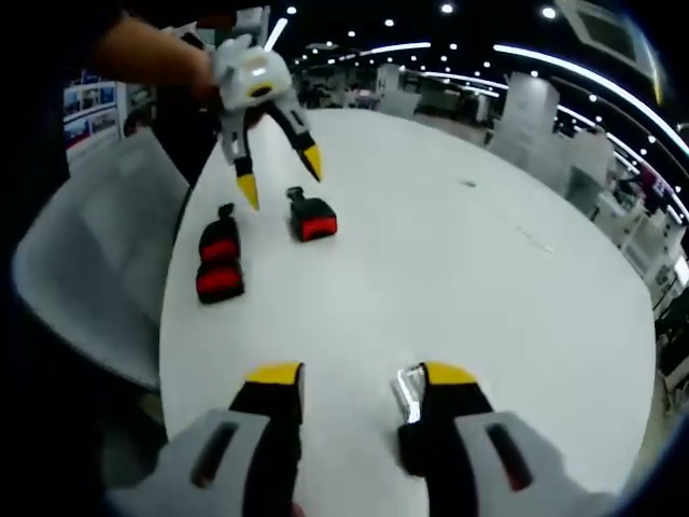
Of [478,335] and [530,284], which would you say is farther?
[530,284]

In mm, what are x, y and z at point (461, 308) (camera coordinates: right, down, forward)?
(114, 46, 216)

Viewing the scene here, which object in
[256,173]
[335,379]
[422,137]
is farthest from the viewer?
[422,137]

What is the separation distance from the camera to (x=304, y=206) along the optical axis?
0.929 feet

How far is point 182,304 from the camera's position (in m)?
0.19

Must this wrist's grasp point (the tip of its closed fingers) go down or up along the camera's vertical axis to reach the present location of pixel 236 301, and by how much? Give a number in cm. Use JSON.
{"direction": "up", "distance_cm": 2.5}

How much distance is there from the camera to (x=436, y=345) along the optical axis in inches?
7.30

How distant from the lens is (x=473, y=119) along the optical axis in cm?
393.9

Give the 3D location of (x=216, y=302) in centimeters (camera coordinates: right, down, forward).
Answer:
(-13.6, 3.8, 19.9)

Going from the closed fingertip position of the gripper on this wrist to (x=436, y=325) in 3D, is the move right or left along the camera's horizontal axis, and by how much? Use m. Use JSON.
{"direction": "right", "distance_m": 0.076}

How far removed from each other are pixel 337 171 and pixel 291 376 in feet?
1.43

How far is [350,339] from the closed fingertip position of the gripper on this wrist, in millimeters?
61

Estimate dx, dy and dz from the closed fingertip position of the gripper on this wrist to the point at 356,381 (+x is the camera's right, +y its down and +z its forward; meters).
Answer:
(0.000, 0.029, 0.034)

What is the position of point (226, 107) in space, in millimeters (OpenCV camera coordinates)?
(-129, -161, 166)

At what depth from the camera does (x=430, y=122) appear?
13.598ft

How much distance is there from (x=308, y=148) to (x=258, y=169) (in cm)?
27.5

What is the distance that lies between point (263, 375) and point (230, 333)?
0.371 ft

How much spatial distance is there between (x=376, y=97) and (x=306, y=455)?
569.8cm

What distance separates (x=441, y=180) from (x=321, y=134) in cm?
50.8

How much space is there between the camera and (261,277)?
0.23 meters

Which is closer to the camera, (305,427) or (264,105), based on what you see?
(305,427)

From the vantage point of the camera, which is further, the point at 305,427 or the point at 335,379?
the point at 335,379

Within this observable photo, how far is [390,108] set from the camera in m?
1.44

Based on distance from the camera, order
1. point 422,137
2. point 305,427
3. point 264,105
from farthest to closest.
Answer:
point 422,137
point 264,105
point 305,427

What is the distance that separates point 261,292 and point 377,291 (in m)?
0.12

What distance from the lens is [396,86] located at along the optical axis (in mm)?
3980

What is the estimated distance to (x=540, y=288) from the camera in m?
0.24
